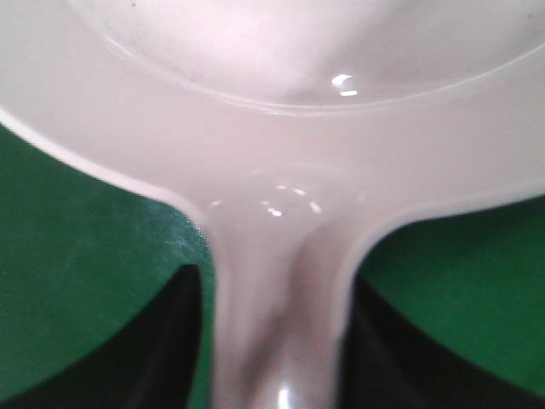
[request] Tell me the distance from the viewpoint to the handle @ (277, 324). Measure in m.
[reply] I'd estimate 0.096 m.
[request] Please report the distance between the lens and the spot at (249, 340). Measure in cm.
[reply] It's about 9.4 cm away.
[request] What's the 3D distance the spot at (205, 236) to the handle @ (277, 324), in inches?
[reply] They're about 1.0 in apart.
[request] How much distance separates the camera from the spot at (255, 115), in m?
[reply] That's 0.128 m.
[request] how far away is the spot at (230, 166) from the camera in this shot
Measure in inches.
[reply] Roughly 4.7 in.
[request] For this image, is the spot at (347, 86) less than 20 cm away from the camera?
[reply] Yes.
